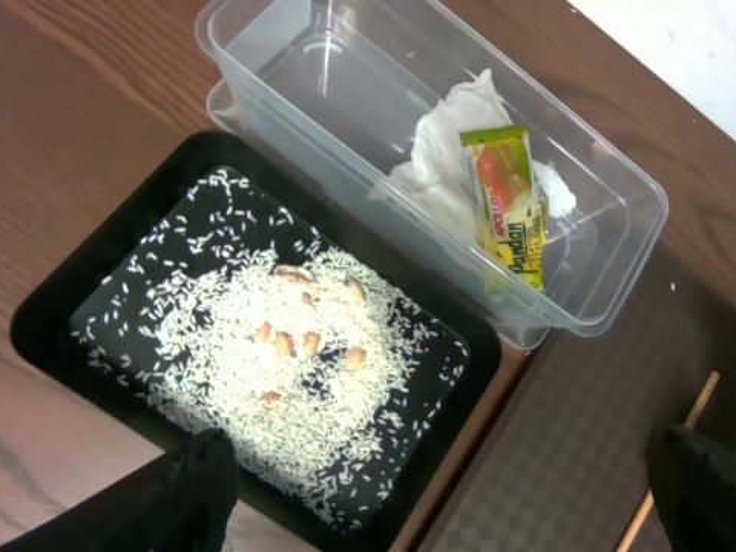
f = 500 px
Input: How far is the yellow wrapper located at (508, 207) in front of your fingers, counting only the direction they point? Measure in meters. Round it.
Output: It's 0.31 meters.
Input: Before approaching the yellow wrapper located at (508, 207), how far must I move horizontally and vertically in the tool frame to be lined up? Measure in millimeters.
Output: Move 54 millimeters right and 53 millimeters down.
